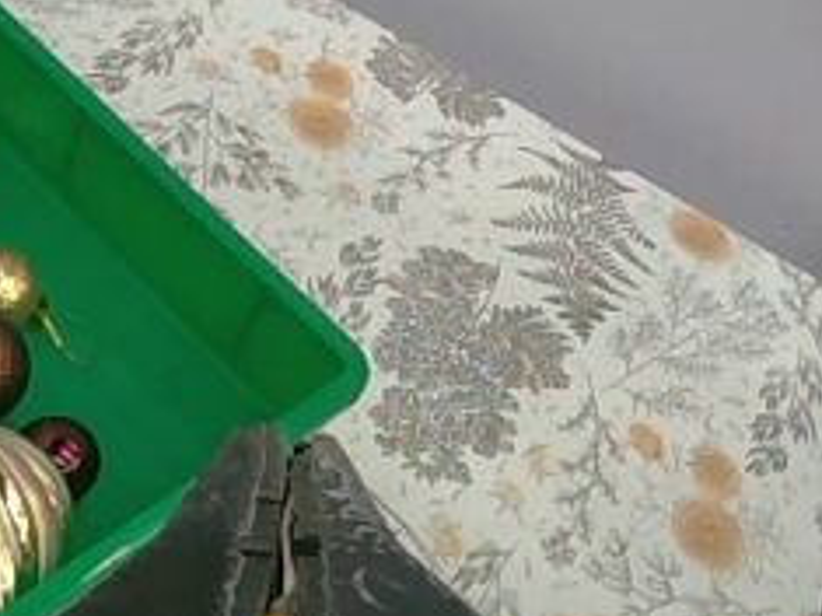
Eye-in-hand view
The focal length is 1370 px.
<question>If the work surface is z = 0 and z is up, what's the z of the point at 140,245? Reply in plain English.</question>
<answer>It's 0.8 inches up.</answer>
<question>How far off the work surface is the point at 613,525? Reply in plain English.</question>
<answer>It's 0.0 inches up.</answer>
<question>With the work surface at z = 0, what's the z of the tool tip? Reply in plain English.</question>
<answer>The drop is 14.6 inches.</answer>
